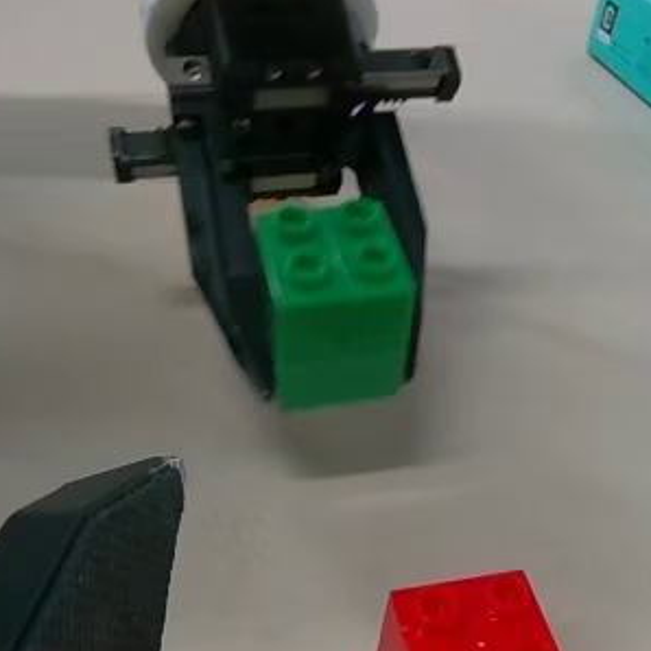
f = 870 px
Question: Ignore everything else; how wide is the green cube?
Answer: That'd be about 3.2 centimeters.

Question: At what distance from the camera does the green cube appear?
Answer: The depth is 19.2 centimeters.

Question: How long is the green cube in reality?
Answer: That's around 4.6 centimeters.

